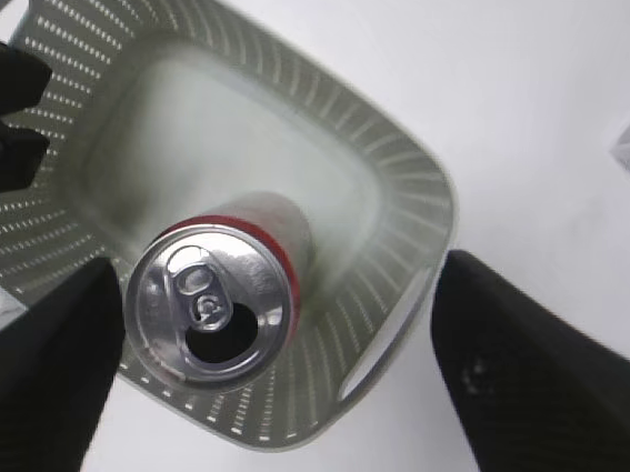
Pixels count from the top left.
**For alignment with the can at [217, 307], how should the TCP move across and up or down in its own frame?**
Left 18 mm, down 29 mm

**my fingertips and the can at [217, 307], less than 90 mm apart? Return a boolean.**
True

